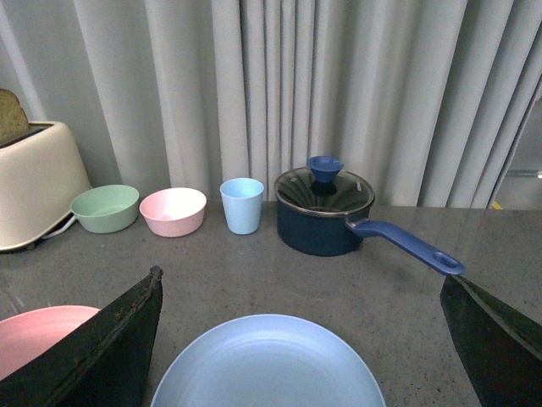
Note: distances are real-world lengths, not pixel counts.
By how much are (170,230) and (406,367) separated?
16.08 inches

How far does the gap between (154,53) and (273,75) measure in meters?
0.201

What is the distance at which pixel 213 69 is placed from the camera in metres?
0.589

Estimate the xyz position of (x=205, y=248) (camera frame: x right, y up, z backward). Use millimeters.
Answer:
(-112, -68, -570)

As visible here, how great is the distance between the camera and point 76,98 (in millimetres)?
638

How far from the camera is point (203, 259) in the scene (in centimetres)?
54.3

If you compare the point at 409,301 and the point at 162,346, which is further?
the point at 409,301

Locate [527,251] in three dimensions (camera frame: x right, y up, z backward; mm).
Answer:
(438, -75, -572)

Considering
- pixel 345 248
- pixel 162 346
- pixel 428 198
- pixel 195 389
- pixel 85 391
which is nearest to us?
pixel 85 391

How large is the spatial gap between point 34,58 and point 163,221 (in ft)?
1.202

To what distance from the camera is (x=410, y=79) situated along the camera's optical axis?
59.1 centimetres

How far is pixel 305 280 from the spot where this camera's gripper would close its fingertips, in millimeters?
414

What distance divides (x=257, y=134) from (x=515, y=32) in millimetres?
435

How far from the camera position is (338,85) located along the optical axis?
1.985 ft

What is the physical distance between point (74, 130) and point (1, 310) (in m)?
0.365

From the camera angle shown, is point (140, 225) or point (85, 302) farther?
point (140, 225)

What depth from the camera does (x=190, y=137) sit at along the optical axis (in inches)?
25.19

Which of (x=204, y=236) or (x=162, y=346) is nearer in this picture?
(x=162, y=346)

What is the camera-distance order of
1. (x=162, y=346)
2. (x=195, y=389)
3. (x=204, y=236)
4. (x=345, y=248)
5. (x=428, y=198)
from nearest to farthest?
(x=195, y=389), (x=162, y=346), (x=345, y=248), (x=204, y=236), (x=428, y=198)

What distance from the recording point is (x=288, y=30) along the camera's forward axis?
0.525 metres

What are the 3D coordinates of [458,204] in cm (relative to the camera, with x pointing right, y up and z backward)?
(39.4, 0.6, -70.5)

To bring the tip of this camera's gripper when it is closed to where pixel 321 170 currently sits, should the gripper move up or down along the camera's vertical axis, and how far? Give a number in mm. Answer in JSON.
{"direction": "up", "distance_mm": 81}

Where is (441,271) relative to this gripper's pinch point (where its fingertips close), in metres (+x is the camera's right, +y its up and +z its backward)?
(0.186, -0.051, -0.282)

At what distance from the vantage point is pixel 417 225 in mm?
644

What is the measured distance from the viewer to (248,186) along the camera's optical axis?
0.628m

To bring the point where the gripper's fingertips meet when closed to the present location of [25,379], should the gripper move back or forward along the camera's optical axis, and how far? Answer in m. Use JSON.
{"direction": "back", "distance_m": 0.040}

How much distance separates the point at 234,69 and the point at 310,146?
0.634 ft
